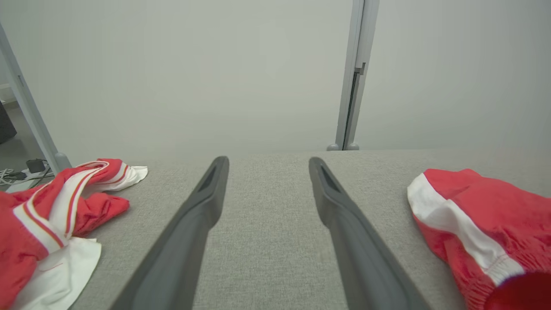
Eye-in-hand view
Query: Camera distance of the garment at (482, 219)?
A. 16.9 cm
B. 7.5 cm
C. 25.2 cm
D. 11.3 cm
Result: A. 16.9 cm
Query: Camera distance of the spot at (307, 65)?
A. 245.6 cm
B. 97.1 cm
C. 61.1 cm
D. 154.4 cm
Result: C. 61.1 cm
Query: Camera distance of the spot at (68, 219)?
A. 22.1 cm
B. 11.1 cm
C. 15.7 cm
D. 7.9 cm
Result: A. 22.1 cm
Query: Camera distance of the spot at (459, 32)?
A. 84.6 cm
B. 184.9 cm
C. 57.2 cm
D. 125.1 cm
Result: C. 57.2 cm
